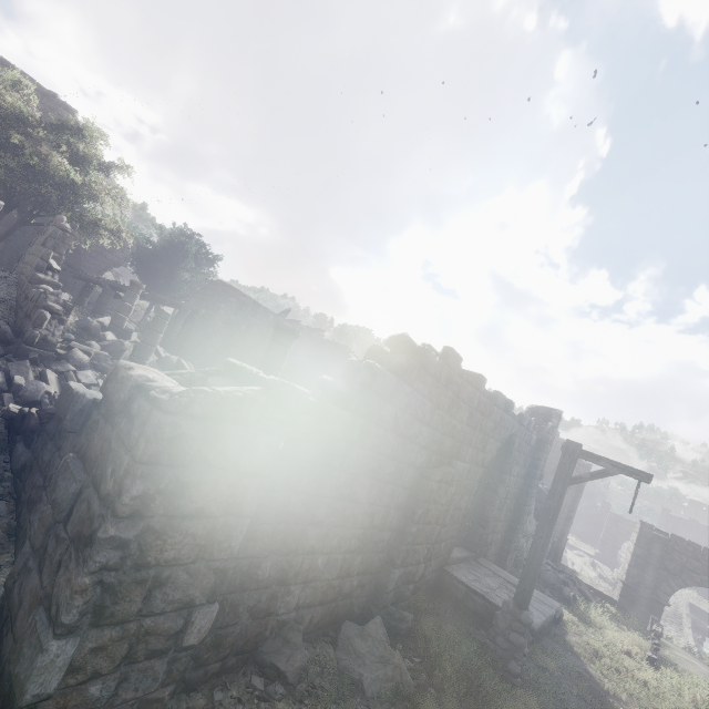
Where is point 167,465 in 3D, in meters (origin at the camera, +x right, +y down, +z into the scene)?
(-1.56, 0.93, 2.96)

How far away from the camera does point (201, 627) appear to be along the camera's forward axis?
346cm

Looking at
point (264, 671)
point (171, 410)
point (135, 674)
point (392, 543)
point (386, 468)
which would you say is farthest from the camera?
point (392, 543)

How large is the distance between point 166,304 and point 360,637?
17.2 m

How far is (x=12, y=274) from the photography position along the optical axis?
46.1 feet

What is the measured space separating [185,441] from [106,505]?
733 millimetres

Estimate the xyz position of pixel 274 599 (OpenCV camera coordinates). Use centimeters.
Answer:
(-107, 328, 474)

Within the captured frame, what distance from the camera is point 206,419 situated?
3125 mm

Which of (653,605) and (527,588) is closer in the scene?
(527,588)

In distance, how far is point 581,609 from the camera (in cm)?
1371

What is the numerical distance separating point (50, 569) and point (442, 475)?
6109mm

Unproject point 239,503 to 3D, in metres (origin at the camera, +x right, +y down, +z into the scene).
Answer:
(-1.14, 1.49, 3.54)

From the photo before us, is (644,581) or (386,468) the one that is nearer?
(386,468)

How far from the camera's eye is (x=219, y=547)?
3469 mm

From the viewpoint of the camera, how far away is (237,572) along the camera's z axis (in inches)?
164

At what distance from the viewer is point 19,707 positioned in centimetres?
249

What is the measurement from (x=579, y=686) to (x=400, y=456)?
7.10 metres

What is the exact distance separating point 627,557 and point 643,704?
1823cm

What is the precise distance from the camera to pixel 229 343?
24891 millimetres

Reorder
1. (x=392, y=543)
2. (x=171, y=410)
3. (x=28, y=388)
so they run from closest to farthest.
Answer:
(x=171, y=410), (x=392, y=543), (x=28, y=388)

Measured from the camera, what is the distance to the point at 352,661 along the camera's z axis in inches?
212

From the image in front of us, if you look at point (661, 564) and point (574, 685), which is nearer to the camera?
point (574, 685)

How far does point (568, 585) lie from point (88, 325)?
2439 cm
